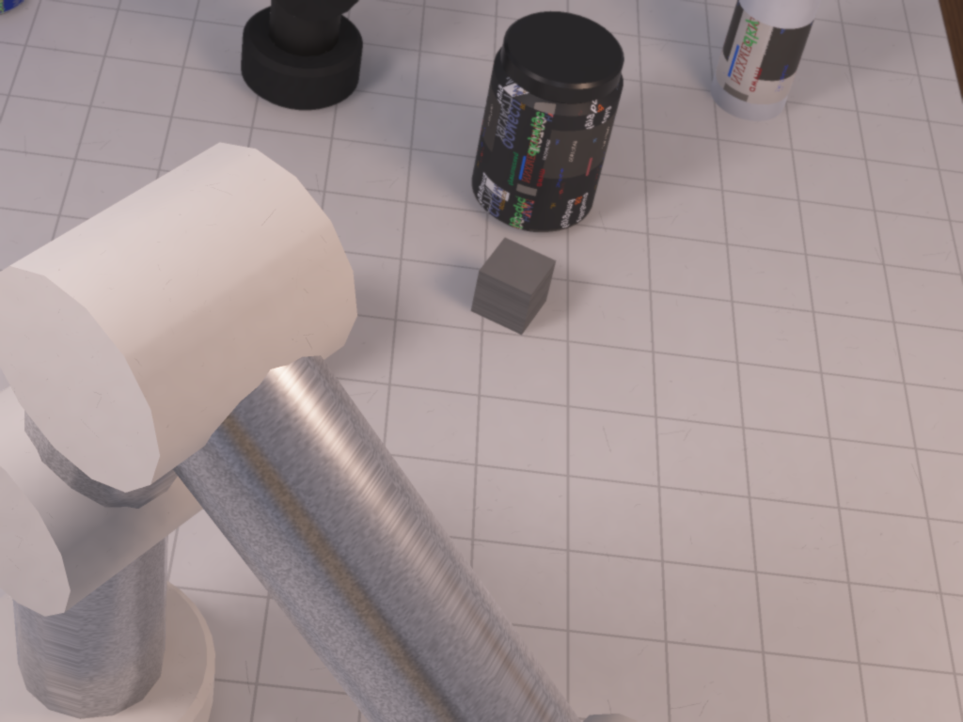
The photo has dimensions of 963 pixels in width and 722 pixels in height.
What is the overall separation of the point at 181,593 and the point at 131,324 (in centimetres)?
33.1

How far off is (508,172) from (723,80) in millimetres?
218

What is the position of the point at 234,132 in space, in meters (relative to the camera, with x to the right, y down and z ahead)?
(-0.160, -0.148, 1.163)

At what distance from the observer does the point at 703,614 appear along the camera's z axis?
95.7 cm

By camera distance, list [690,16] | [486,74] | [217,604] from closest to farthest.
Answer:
[217,604]
[486,74]
[690,16]

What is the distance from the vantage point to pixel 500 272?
1.061m

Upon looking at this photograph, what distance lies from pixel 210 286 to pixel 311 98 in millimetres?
603

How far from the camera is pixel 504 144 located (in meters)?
1.094

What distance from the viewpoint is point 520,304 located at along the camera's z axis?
1061mm

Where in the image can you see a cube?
(513, 286)

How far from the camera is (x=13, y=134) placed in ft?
3.710

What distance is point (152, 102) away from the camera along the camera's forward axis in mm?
1171

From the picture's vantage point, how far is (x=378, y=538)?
64.2 cm

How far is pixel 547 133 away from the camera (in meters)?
1.073

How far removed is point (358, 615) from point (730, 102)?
0.692m

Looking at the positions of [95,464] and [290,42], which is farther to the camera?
[290,42]

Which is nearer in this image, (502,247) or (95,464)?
(95,464)

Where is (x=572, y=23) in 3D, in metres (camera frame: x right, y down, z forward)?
(0.055, -0.205, 1.092)
